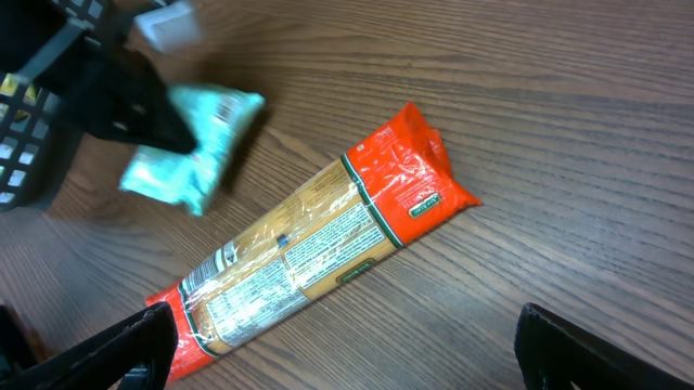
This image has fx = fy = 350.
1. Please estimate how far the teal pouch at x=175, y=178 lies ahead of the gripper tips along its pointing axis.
0.220 m.
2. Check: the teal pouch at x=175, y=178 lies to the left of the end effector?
Yes.
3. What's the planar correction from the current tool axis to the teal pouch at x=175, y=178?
Left 0.154 m / down 0.047 m.
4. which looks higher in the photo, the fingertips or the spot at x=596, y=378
The fingertips.
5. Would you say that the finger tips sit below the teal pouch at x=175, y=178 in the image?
Yes.
